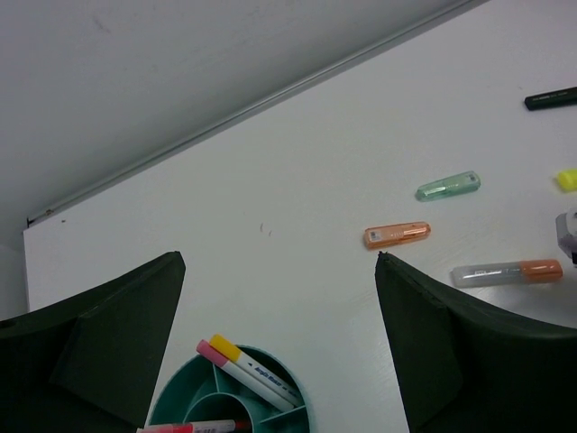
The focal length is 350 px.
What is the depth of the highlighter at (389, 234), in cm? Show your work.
True size ≈ 8.6 cm
Endpoints: (364, 239), (430, 228)
Size in pixels = √((430 - 364)² + (239 - 228)²) = 67 px
Depth = focal length · true size / size in pixels = 350 · 8.6 / 67 = 44.9 cm
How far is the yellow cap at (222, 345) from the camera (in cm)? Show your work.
True size ≈ 3.0 cm
Endpoints: (212, 338), (238, 357)
Size in pixels = √((238 - 212)² + (357 - 338)²) = 32 px
Depth = focal length · true size / size in pixels = 350 · 3.0 / 32 = 32.8 cm
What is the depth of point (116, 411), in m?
0.095
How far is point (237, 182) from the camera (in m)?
0.560
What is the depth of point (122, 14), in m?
0.486
